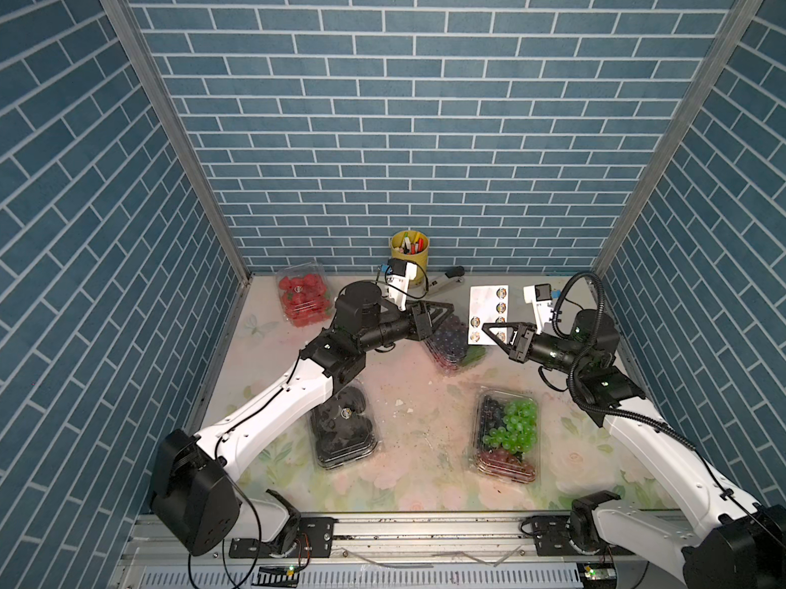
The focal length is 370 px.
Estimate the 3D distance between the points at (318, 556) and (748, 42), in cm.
132.2
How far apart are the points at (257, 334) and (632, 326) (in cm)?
110.8
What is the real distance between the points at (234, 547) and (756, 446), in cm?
103.7
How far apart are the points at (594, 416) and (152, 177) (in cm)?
100.9
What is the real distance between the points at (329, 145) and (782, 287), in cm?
98.0
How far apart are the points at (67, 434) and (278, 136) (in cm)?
74.7
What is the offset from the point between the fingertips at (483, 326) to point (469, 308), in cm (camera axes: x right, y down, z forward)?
-2.4, -3.7, 1.3
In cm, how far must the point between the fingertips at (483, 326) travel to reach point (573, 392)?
20.8
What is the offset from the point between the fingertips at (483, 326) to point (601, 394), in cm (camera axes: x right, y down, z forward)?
14.7, 9.4, -16.7
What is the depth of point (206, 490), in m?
0.394
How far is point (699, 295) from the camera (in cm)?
84.7
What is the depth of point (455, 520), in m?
0.788
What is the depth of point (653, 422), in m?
0.516
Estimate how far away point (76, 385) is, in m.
0.630
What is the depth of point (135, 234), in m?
0.771
